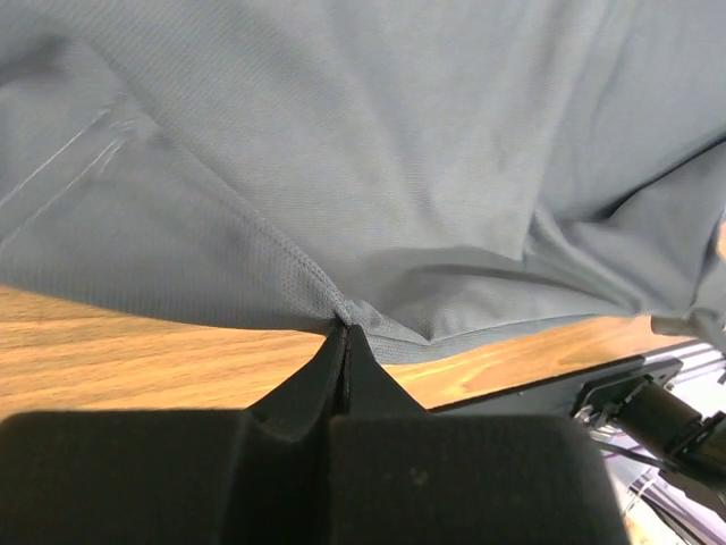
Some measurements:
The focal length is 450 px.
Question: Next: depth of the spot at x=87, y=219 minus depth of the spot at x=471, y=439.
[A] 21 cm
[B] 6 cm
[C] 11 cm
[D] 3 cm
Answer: [C] 11 cm

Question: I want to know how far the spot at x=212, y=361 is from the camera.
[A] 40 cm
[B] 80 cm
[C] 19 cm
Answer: [C] 19 cm

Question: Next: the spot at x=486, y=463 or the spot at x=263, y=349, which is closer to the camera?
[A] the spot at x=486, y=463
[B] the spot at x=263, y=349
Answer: [A] the spot at x=486, y=463

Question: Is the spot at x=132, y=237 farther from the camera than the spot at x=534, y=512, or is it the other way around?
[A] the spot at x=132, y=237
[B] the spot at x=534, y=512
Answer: [A] the spot at x=132, y=237

